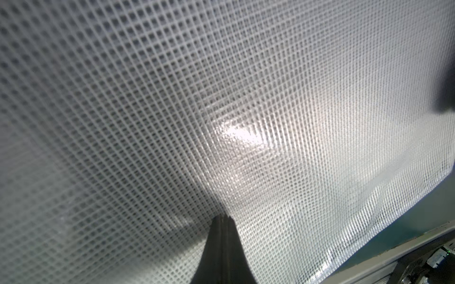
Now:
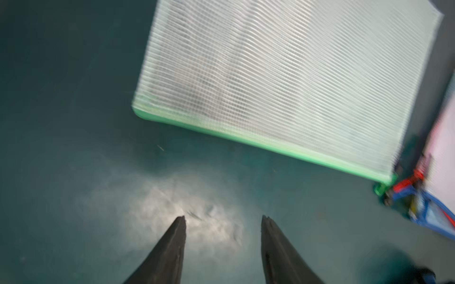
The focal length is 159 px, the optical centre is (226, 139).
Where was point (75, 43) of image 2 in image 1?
out of view
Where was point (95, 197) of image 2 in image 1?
out of view
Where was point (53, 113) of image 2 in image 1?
out of view
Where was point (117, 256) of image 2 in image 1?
out of view
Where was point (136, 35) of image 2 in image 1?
out of view
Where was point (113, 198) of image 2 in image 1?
out of view
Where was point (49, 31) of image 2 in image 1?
out of view
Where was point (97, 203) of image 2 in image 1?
out of view
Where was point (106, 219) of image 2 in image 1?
out of view
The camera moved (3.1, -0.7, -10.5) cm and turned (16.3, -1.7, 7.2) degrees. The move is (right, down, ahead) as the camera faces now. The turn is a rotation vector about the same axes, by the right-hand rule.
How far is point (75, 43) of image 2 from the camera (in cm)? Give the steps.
Match in image 1: out of view, so can't triangulate
Depth ≈ 14.0 cm
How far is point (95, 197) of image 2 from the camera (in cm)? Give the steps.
Match in image 1: out of view, so can't triangulate
Depth ≈ 14.8 cm
